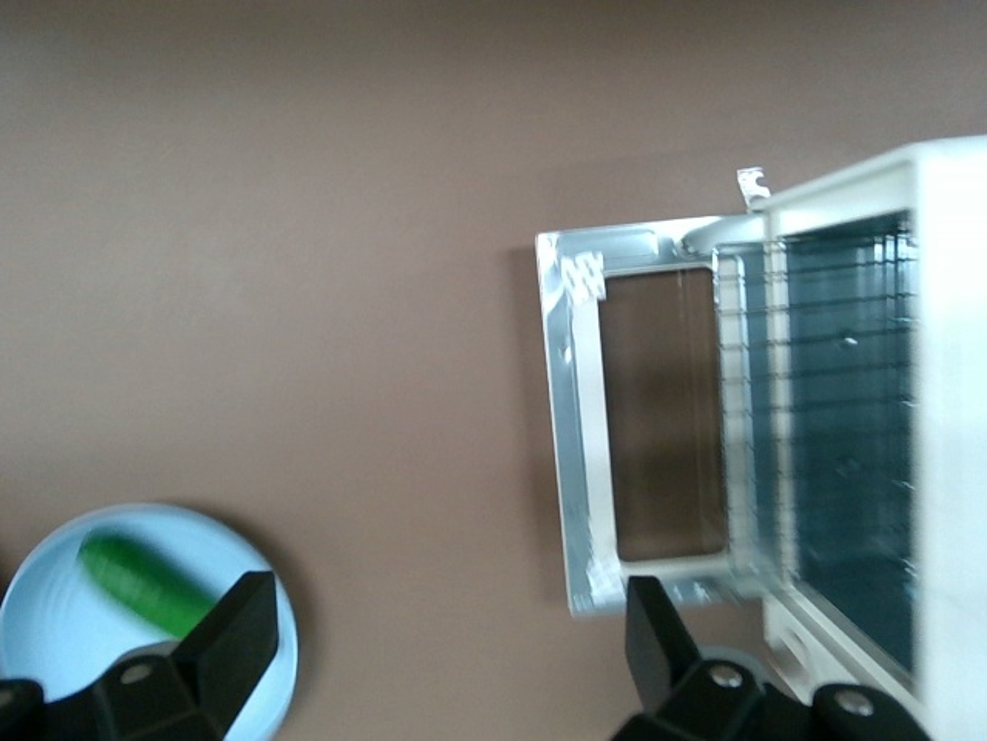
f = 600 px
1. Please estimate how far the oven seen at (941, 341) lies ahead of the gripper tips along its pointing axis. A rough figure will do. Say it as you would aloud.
twelve centimetres
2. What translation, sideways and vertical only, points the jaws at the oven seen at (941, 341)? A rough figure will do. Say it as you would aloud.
right twenty-one centimetres / up five centimetres
